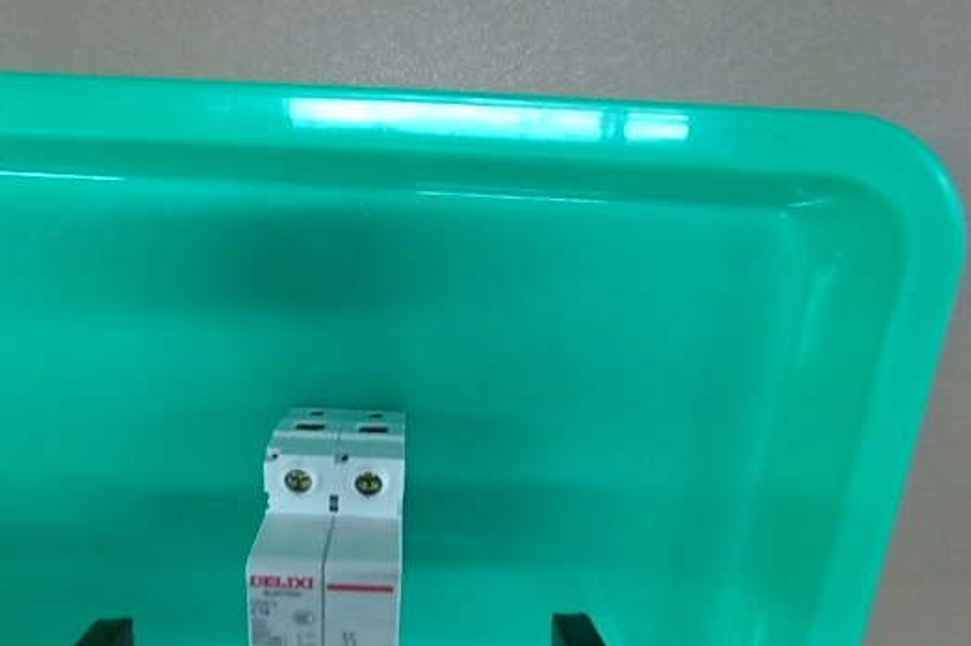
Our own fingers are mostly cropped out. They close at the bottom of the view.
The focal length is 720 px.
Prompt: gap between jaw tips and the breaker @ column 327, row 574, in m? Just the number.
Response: 0.013

